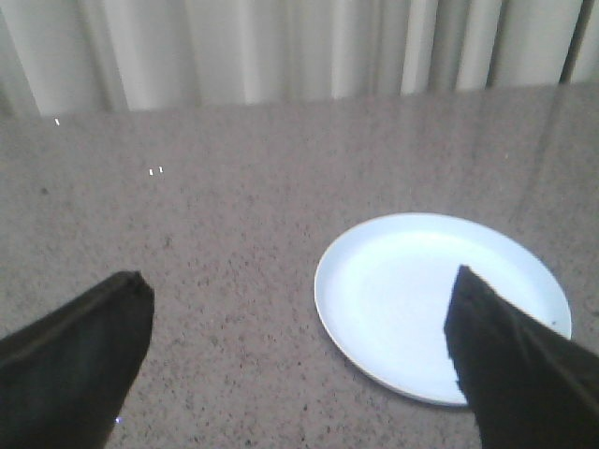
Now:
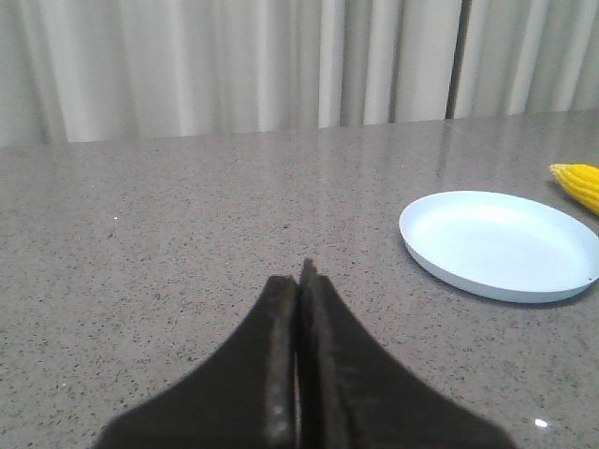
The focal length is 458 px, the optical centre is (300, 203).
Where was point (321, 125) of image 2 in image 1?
[405, 89]
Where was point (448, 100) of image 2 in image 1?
[566, 56]
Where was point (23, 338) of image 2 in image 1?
hidden
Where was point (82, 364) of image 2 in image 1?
[135, 441]
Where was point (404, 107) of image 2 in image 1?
[509, 64]
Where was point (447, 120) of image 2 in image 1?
[562, 84]
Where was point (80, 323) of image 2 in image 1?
hidden
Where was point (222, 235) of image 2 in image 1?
[289, 256]
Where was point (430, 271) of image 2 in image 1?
hidden
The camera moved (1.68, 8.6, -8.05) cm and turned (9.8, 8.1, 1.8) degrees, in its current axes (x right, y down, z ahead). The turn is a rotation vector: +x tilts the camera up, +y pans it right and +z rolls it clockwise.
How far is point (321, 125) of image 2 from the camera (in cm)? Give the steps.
In image 1: (405, 89)
Lens distortion: small
Without the rotation = (405, 89) rotated by (-9.8, -8.1, -1.8) degrees = (334, 169)
Parallax in y = 169 - 125 = 44 px
Pixels from centre = 169 - 203 = -34 px
Depth = (focal length * move down - pixels from centre * move ahead) / parallax = (458 * 8.6 - (-34) * (-8.05)) / 44 = (3938.8 - 273.7) / 44 = 3665.1 / 44 = 83.3 cm
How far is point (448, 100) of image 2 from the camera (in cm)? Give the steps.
In image 1: (566, 56)
Lens distortion: small
Without the rotation = (566, 56) rotated by (-9.8, -8.1, -1.8) degrees = (474, 139)
Parallax in y = 139 - 100 = 39 px
Pixels from centre = 139 - 203 = -64 px
Depth = (focal length * move down - pixels from centre * move ahead) / parallax = (458 * 8.6 - (-64) * (-8.05)) / 39 = (3938.8 - 515.2) / 39 = 3423.6 / 39 = 87.8 cm
